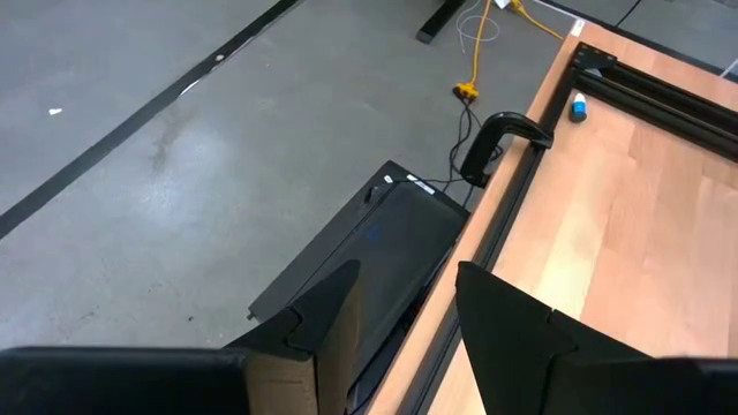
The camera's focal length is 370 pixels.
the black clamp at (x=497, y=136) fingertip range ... 403 millimetres
